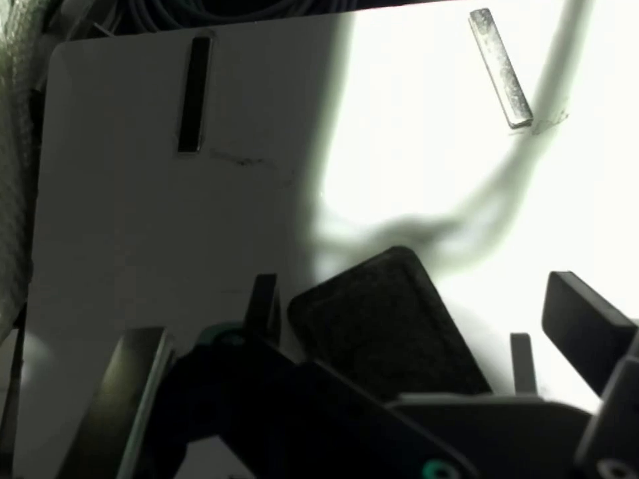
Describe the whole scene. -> A white board with rounded corners lies under dark gripper parts, with a dark, rounded-corner rectangular object resting on it. Near the board's far edge are two narrow strips, one looking black and the other silvery. Bright light falls across the right side, while the left side is in shadow.
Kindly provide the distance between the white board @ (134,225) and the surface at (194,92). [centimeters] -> 6.8 cm
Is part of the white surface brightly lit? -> Yes, it is.
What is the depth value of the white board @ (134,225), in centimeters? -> 21.7 cm
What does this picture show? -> It shows a robot gripper's view of a partly sunlit white board with a dark rectangular object and two narrow strips on it.
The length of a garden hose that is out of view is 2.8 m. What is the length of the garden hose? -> 2.8 m
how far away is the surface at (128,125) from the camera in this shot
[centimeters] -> 22.9 cm
